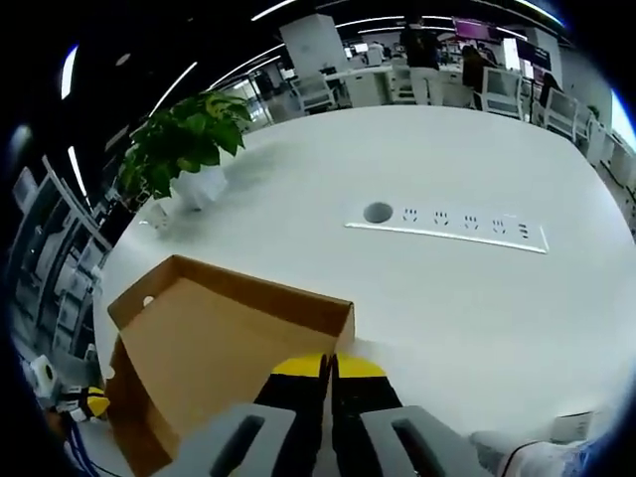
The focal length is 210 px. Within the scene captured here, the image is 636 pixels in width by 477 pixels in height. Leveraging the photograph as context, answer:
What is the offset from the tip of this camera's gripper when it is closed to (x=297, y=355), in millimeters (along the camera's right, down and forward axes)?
(-36, 30, 36)

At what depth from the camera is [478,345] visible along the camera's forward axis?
0.15 m

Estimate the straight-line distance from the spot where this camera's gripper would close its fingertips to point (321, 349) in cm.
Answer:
4.9

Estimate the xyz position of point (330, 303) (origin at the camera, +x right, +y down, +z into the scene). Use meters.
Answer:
(0.002, 0.036, 0.154)

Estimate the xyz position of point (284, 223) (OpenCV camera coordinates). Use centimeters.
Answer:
(-6.8, -5.2, 33.0)

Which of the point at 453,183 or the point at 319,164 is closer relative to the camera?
the point at 453,183

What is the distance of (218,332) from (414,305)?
0.674 ft

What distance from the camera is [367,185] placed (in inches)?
12.93

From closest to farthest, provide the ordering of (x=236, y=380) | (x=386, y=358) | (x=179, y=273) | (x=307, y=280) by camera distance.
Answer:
(x=236, y=380)
(x=386, y=358)
(x=307, y=280)
(x=179, y=273)

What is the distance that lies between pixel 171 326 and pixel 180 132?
15.17 inches

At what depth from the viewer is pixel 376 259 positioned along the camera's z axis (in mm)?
239

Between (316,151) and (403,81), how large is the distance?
8.410 feet

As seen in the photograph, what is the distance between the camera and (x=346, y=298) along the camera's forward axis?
0.22 m

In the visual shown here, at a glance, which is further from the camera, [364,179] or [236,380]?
[364,179]

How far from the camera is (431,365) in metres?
0.15

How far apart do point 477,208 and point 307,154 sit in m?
0.39

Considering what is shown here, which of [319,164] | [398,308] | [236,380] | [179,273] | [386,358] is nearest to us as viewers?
[236,380]

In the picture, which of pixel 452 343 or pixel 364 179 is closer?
pixel 452 343

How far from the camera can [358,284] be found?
227mm

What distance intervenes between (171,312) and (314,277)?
20.6 cm

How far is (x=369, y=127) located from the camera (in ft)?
1.60

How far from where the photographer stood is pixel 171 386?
13.8 cm

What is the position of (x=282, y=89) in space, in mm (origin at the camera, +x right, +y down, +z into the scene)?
(-1085, -4033, 3871)

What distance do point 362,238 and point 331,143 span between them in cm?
33.7

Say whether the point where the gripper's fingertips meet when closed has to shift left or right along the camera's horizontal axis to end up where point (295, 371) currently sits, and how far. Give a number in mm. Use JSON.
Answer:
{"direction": "left", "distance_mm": 26}

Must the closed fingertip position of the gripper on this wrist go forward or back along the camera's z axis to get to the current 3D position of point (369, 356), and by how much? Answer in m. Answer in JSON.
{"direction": "forward", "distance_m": 0.050}

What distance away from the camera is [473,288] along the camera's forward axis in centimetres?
18.0
